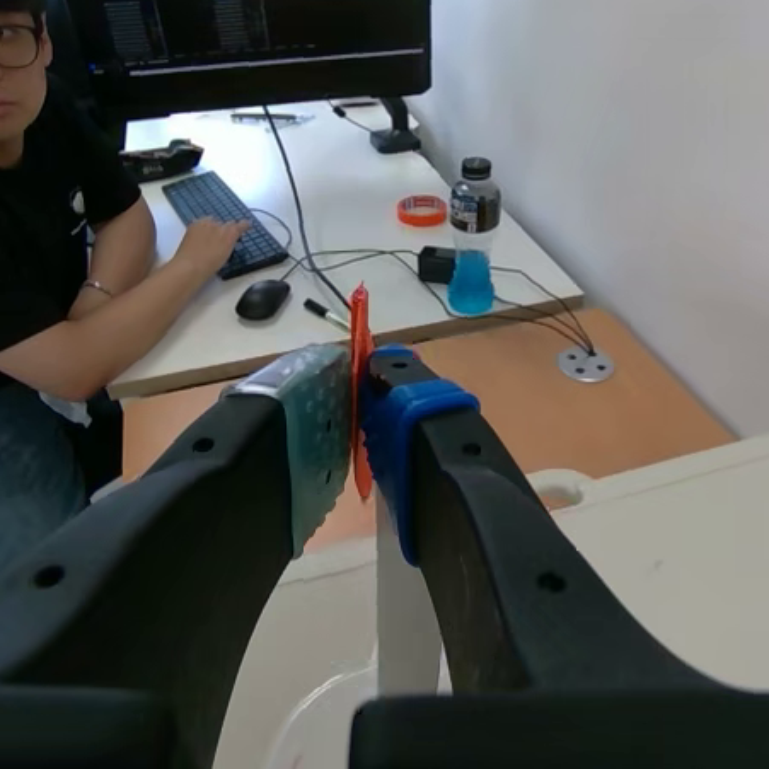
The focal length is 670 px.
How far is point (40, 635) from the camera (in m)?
0.056
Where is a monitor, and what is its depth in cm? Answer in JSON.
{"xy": [183, 31], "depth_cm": 113.5}
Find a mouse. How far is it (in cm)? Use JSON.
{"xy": [263, 300], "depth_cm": 98.8}
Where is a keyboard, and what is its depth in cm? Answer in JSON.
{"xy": [202, 196], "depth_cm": 129.4}
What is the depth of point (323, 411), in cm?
11.7
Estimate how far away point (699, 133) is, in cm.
76.4
